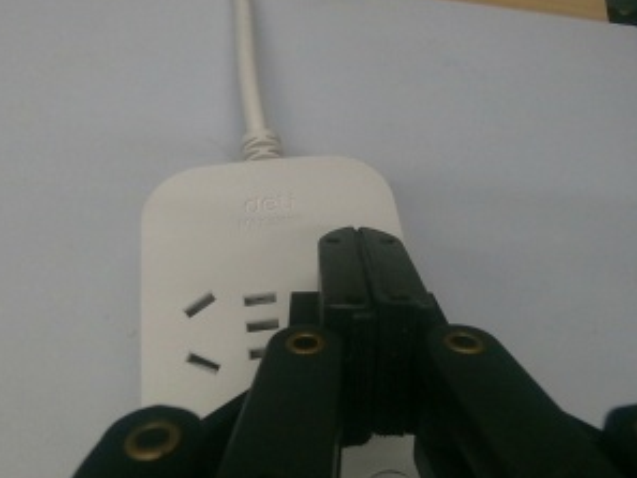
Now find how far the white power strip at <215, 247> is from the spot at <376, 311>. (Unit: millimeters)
61
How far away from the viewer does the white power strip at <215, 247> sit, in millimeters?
123
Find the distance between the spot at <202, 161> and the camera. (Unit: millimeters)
160
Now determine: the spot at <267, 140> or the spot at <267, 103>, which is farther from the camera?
spot at <267, 103>
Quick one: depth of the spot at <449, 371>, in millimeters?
65
